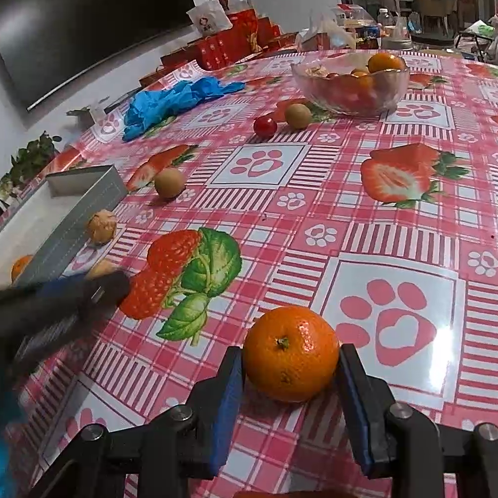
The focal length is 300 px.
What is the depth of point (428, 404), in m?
0.108
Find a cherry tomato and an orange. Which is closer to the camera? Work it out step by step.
Cherry tomato: at (266, 125), depth ≈ 26.3 cm
Orange: at (290, 337), depth ≈ 10.6 cm
Compare the depths: 10.6 < 26.3
Closer: orange
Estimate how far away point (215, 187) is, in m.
0.237
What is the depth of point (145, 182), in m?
0.280
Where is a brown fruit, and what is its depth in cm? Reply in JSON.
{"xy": [298, 115], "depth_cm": 25.9}
